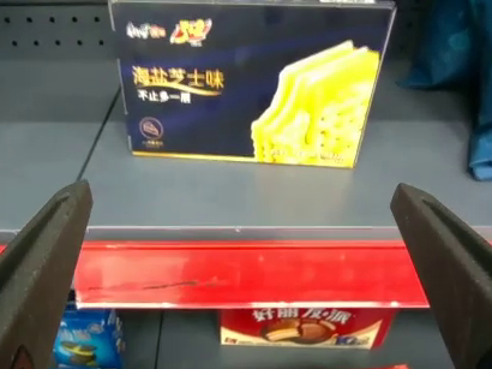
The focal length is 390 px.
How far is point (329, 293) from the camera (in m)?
0.24
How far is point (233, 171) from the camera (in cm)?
29.1
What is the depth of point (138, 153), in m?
0.30
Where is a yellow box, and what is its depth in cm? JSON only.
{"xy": [253, 93], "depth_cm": 26.4}
